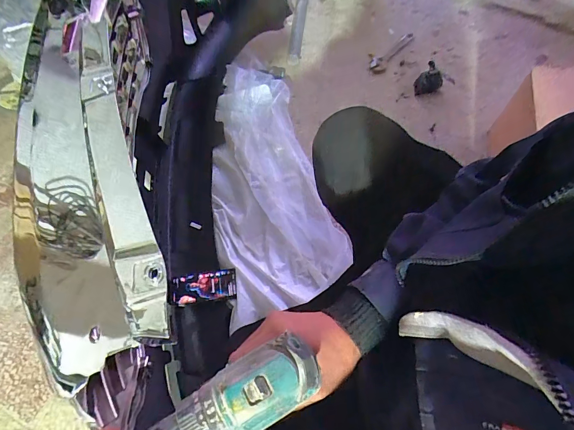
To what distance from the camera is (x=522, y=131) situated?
94.0 centimetres

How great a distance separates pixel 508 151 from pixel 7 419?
1.003m

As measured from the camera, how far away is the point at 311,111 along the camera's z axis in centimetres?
114.6

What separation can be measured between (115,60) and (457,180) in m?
0.716

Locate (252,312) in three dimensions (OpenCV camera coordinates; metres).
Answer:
(-0.080, 0.226, 0.807)

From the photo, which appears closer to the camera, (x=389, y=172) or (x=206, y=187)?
(x=389, y=172)

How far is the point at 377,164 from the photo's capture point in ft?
1.801

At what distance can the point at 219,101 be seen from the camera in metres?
1.111

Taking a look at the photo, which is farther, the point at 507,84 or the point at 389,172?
the point at 507,84

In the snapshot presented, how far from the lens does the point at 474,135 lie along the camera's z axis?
3.795 feet

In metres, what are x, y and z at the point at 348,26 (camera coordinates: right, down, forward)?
(0.244, -0.749, 1.383)

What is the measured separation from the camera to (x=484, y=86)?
123.6 centimetres

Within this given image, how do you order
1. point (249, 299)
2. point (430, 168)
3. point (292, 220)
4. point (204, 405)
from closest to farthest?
1. point (204, 405)
2. point (430, 168)
3. point (249, 299)
4. point (292, 220)

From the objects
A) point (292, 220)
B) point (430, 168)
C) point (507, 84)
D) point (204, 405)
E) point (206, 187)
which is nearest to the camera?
point (204, 405)

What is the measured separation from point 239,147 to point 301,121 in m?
0.228

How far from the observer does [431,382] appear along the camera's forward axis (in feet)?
0.770

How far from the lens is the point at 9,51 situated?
3.012ft

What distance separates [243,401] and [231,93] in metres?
1.058

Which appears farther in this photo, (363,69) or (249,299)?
(363,69)

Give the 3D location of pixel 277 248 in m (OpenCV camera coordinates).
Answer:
(-0.024, 0.086, 0.884)

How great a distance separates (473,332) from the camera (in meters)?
0.197

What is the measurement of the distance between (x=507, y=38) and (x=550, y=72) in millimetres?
535

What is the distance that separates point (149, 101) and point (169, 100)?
8.1 centimetres
